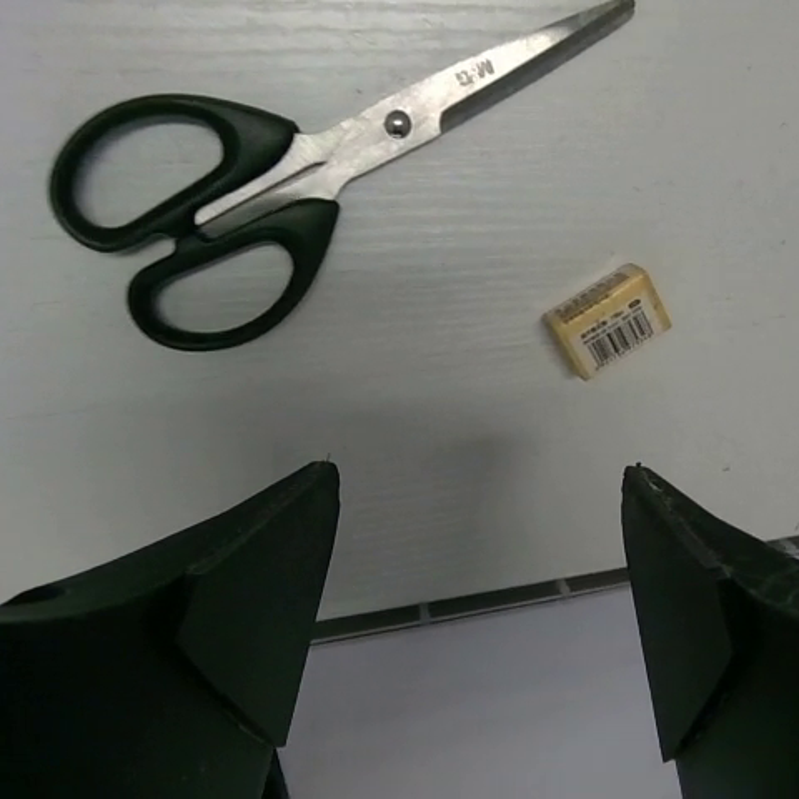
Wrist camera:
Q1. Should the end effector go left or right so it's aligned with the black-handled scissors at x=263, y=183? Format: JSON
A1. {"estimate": "left"}

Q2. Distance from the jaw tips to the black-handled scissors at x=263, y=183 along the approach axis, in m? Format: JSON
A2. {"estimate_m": 0.071}

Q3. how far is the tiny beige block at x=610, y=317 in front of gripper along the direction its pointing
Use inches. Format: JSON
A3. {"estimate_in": 2.5}

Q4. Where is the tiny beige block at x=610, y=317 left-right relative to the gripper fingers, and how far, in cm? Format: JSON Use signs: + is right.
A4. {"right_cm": 3.8}

